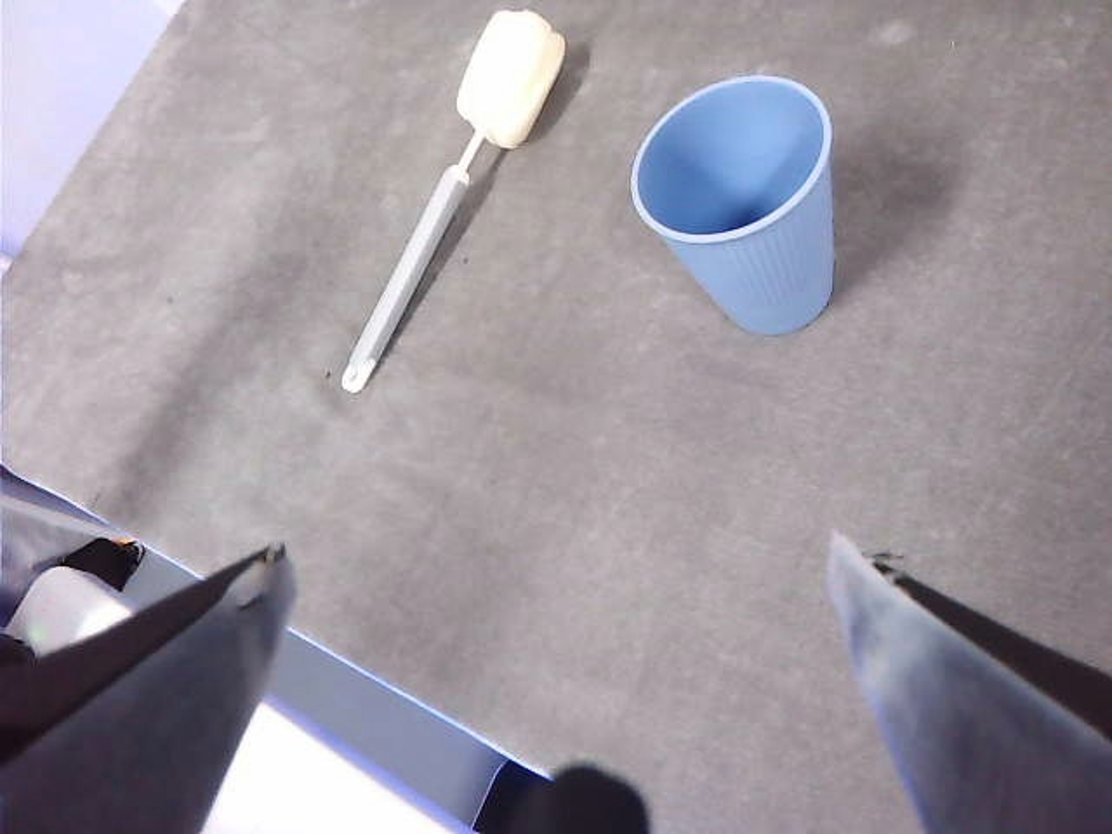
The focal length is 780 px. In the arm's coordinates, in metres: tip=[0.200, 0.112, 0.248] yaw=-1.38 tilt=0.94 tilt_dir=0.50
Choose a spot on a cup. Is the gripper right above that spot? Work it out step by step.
Cup: at (732, 172)
Going straight down, the gripper lands at: (786, 740)
Offset right in the picture ≈ 0.018 m, after correcting for the viewing angle (in raw pixels, the point is left of the landing spot)
Offset up in the picture ≈ 0.245 m
Picture right, in the arm's axes = (cos(yaw), sin(yaw)) = (cos(-1.38), sin(-1.38)) = (0.190, -0.982)
Picture up, in the arm's axes = (-sin(yaw), cos(yaw)) = (0.982, 0.190)
Move = offset right × picture right + offset up × picture up = 0.018 × (0.190, -0.982) + 0.245 × (0.982, 0.190) = (0.244, 0.029) m
New position = tip + move = (0.200, 0.112) + (0.244, 0.029) = (0.444, 0.141) m
Length of the move = √(0.244² + 0.029²) = 0.246 m
Lined up (within 0.02 m)? 0.246 ≥ 0.02, so no
